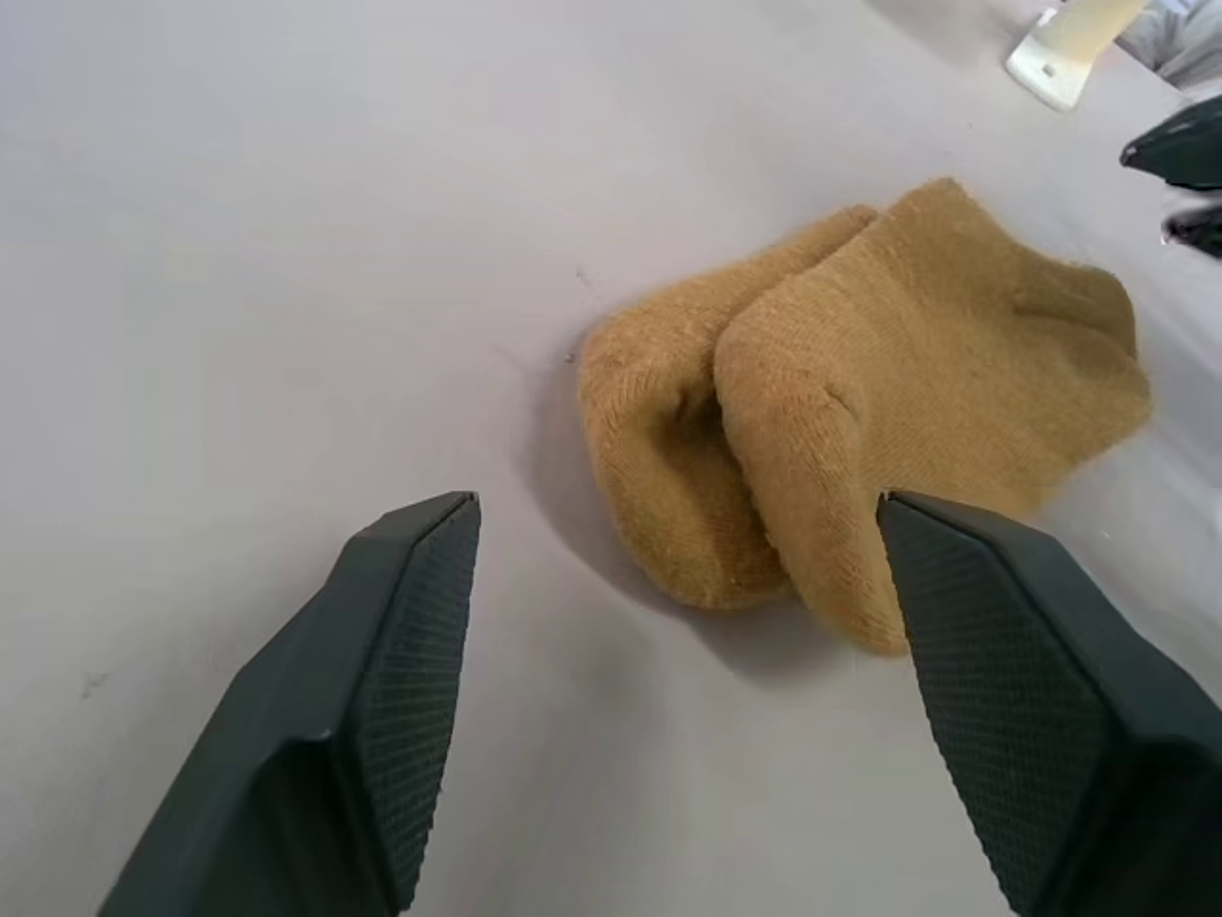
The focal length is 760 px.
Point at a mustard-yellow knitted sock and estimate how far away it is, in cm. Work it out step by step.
Pixel: (944, 362)
Opposite edges: (800, 274), (1027, 511)
Span in pixels = √((1027 − 800)² + (511 − 274)²) = 328 px
True span ≈ 7.6 cm
Distance from the camera = focal length × true span / span in pixels = 760 × 7.6 / 328 = 17.6 cm
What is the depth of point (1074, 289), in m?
0.215
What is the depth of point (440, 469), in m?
0.123
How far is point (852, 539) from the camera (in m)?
0.126
